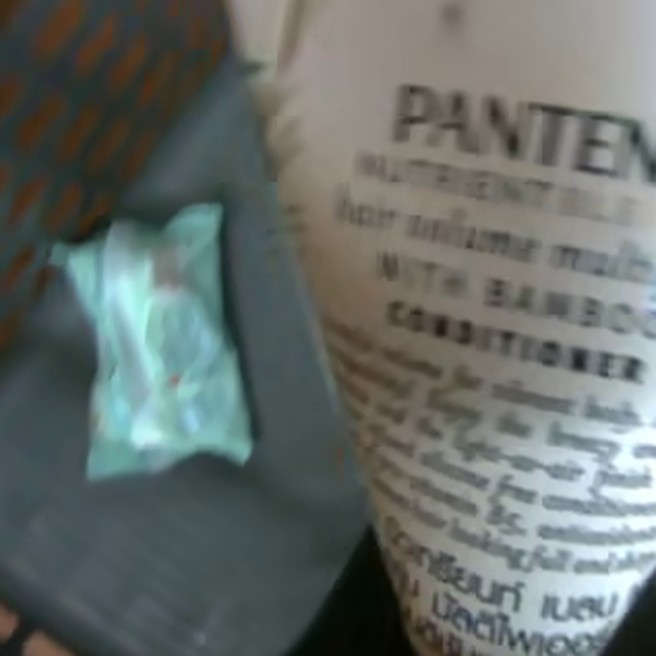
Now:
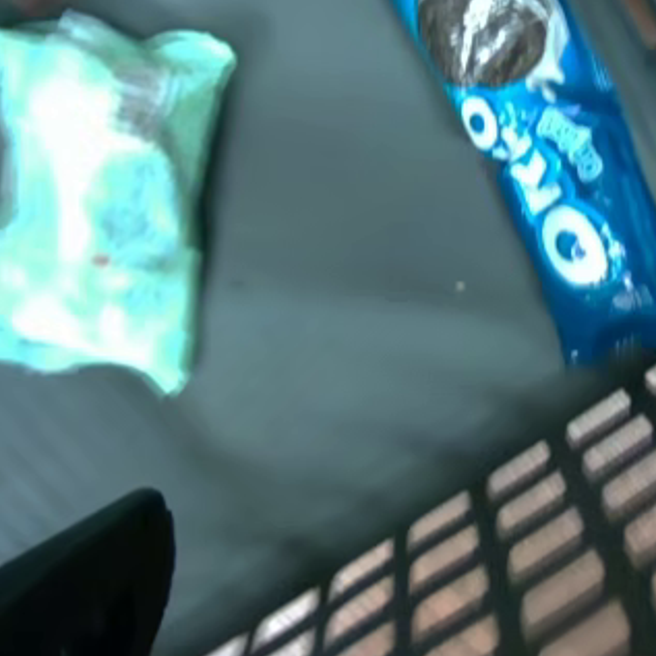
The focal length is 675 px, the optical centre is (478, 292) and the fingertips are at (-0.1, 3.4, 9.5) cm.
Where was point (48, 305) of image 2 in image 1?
[149, 421]
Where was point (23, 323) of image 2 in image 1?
[137, 439]
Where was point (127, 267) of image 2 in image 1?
[193, 378]
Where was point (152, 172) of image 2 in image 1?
[189, 309]
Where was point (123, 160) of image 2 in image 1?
[170, 307]
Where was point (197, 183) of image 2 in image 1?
[221, 306]
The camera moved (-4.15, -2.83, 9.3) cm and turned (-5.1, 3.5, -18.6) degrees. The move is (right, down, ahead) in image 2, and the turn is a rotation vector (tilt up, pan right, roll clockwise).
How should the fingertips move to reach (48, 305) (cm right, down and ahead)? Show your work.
In image 1: (149, 421)
Lens distortion: small
Without the rotation = (149, 421) rotated by (5.1, -3.5, 18.6) degrees = (84, 243)
Disparity in y = 243 − 305 = -62 px
Pixels from centre = 243 − 292 = -49 px
Depth = (focal length × move down − pixels from centre × move ahead) ÷ disparity = (675 × (-2.83) − (-49) × 9.3) ÷ (-62) = (-1910.25 − (-455.7)) ÷ (-62) = -1454.55 ÷ (-62) = 23.5 cm
Right of the camera ≈ -15.2 cm
Down from the camera ≈ 0.5 cm
From the fingertips = (right, down, depth) − fingertips = (-15.2, 0.5, 23.5) − (-0.1, 3.4, 9.5) = (-15.1, -2.9, 14.0) cm
Between the fingers? no
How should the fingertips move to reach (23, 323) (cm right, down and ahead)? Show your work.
In image 1: (137, 439)
Lens distortion: small
Without the rotation = (137, 439) rotated by (5.1, -3.5, 18.6) degrees = (67, 257)
Disparity in y = 257 − 323 = -66 px
Pixels from centre = 257 − 292 = -35 px
Depth = (focal length × move down − pixels from centre × move ahead) ÷ disparity = (675 × (-2.83) − (-35) × 9.3) ÷ (-66) = (-1910.25 − (-325.5)) ÷ (-66) = -1584.75 ÷ (-66) = 24.0 cm
Right of the camera ≈ -16.4 cm
Down from the camera ≈ 1.1 cm
From the fingertips = (right, down, depth) − fingertips = (-16.4, 1.1, 24.0) − (-0.1, 3.4, 9.5) = (-16.3, -2.3, 14.5) cm
Between the fingers? no
